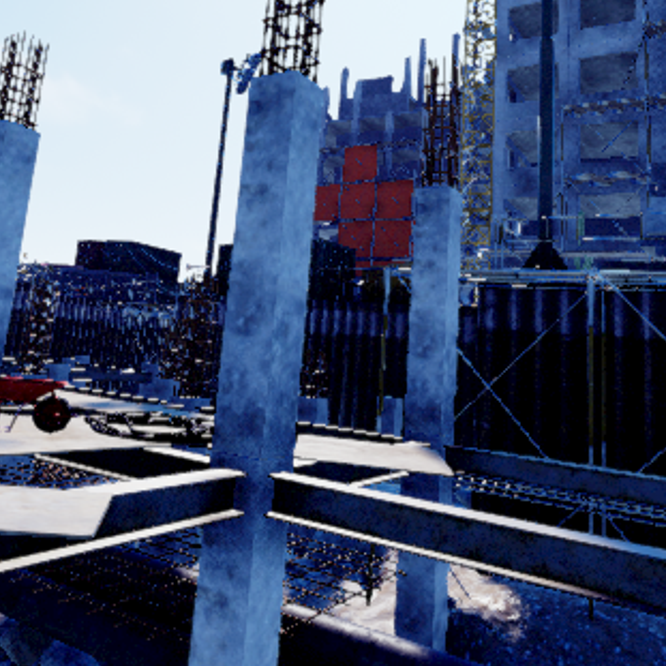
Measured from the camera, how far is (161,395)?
20.4m

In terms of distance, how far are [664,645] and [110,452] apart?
9.51 metres

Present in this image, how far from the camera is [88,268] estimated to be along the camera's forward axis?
51783 millimetres

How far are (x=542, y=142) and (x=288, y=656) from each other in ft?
39.2

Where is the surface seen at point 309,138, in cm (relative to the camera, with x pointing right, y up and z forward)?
(-27, 217, 729)

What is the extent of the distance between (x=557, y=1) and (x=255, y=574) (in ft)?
139

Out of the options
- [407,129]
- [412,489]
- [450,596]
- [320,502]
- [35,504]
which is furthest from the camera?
[407,129]

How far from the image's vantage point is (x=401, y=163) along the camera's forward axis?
242 feet

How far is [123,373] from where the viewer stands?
2586 cm

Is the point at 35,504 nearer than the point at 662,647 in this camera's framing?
Yes

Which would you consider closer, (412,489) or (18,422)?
(18,422)

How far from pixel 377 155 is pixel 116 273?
3156 centimetres

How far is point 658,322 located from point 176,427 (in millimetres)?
9902

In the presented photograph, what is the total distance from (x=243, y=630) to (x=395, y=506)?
184cm

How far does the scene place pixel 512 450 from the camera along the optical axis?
15182mm

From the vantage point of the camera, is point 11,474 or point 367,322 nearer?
point 11,474

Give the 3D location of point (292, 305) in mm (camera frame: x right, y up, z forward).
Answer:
(-448, 338, 7187)

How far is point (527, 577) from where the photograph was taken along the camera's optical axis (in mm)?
5899

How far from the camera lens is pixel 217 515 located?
6.69 meters

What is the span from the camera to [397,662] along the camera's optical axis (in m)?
8.69

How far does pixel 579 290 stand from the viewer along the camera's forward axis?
14592mm

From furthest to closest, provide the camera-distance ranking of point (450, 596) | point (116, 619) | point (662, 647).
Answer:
point (450, 596), point (662, 647), point (116, 619)

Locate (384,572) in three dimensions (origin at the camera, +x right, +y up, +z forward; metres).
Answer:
(1.02, -5.07, 16.50)
